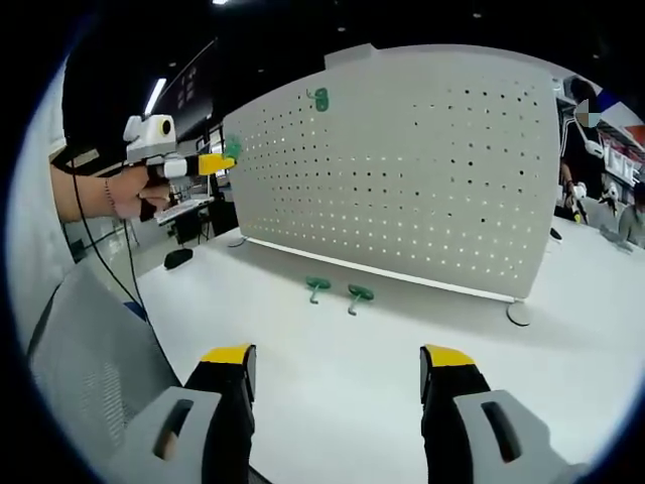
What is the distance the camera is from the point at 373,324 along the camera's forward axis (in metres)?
0.276

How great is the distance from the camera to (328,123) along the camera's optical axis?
1.040 ft

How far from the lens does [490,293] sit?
27.7 centimetres

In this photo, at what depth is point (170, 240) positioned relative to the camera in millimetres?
2899

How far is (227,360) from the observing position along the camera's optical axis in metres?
0.082

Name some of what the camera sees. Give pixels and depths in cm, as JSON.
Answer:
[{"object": "tabletop", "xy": [343, 373], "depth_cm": 20.9}]

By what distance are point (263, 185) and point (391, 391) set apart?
0.470m

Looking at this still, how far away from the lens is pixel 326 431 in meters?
0.145

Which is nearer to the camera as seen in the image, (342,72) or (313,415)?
(313,415)

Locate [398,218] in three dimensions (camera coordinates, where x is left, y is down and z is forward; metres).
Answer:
(-0.101, -0.047, 0.324)

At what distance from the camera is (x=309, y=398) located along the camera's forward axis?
180mm

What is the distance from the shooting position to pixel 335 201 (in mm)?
377

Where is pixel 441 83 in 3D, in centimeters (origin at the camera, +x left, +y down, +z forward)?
(-14.6, -22.3, 19.6)

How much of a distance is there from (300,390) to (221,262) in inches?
15.88

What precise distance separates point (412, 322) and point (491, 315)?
13.1 centimetres

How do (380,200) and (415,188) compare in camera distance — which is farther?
(380,200)

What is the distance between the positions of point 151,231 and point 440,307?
466.3cm
